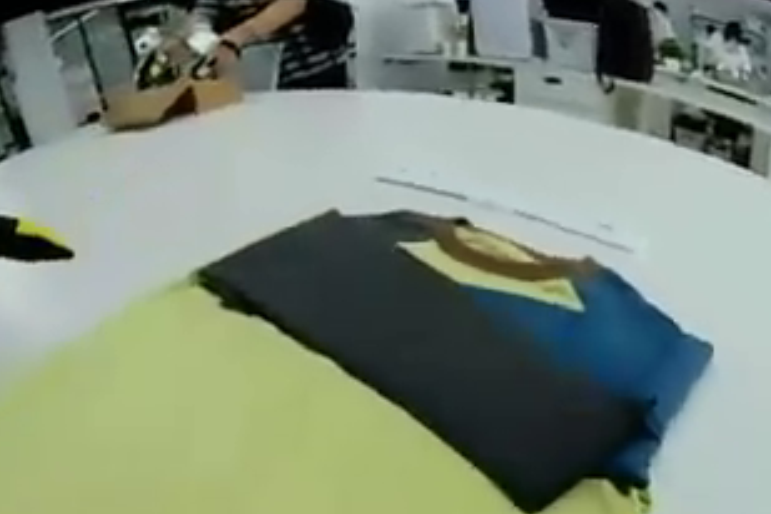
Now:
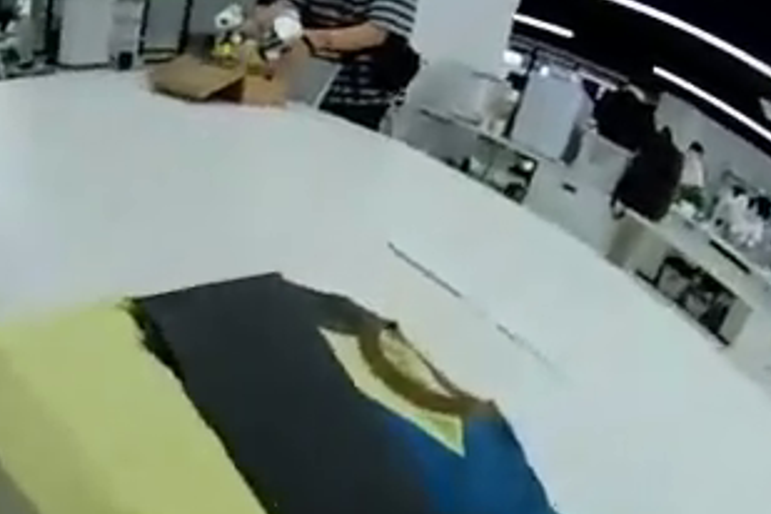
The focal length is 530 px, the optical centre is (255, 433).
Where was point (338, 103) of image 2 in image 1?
[293, 79]
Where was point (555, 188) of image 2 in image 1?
[539, 84]
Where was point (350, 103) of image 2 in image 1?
[305, 75]
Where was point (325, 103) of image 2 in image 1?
[282, 83]
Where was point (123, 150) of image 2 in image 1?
[91, 192]
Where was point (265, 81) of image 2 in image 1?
[213, 82]
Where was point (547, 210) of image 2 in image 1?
[541, 103]
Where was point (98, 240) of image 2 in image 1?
[72, 279]
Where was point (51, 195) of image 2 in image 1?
hidden
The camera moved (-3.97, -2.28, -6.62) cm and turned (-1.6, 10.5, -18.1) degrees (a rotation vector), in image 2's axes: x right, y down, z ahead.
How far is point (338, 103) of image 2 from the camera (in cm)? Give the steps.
Match in image 1: (293, 79)
Lens distortion: too large to triangulate
Estimated depth ≈ 145.3 cm
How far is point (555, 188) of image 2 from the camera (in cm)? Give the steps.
Match in image 1: (539, 84)
Lens distortion: too large to triangulate
Estimated depth ≈ 197.2 cm
